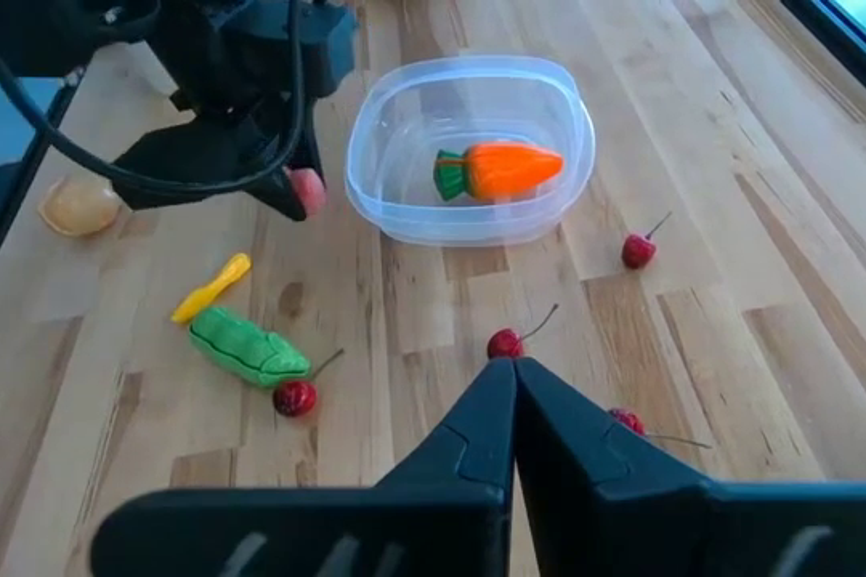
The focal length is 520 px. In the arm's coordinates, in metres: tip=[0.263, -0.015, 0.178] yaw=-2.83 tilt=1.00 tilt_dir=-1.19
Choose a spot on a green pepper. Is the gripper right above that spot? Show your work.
Green pepper: pixel (242, 347)
Spot straight below the gripper: (529, 554)
Gap right in the image ~ -0.165 m
Gap up in the image ~ 0.112 m
Image right, in the arm's axes = (cos(yaw), sin(yaw)) = (cos(-2.83), sin(-2.83)) = (-0.952, -0.307)
Image up, in the arm's axes = (-sin(yaw), cos(yaw)) = (0.307, -0.952)
Move = gap right * image right + gap up * image up = -0.165 * (-0.952, -0.307) + 0.112 * (0.307, -0.952) = (0.191, -0.056) m
Target = tip + move = (0.263, -0.015) + (0.191, -0.056) = (0.454, -0.071) m
Distance to move = sqrt(0.191**2 + (-0.056)**2) = 0.199 m
Lined up (within 0.02 m)? 0.199 >= 0.02, so no
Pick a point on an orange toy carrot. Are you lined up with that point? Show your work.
Orange toy carrot: pixel (497, 169)
Spot straight below the gripper: (529, 554)
Gap right in the image ~ -0.005 m
Gap up in the image ~ 0.246 m
Image right, in the arm's axes = (cos(yaw), sin(yaw)) = (cos(-2.83), sin(-2.83)) = (-0.952, -0.307)
Image up, in the arm's axes = (-sin(yaw), cos(yaw)) = (0.307, -0.952)
Move = gap right * image right + gap up * image up = -0.005 * (-0.952, -0.307) + 0.246 * (0.307, -0.952) = (0.080, -0.233) m
Target = tip + move = (0.263, -0.015) + (0.080, -0.233) = (0.343, -0.248) m
Distance to move = sqrt(0.080**2 + (-0.233)**2) = 0.246 m
Lined up (within 0.02 m)? 0.246 >= 0.02, so no
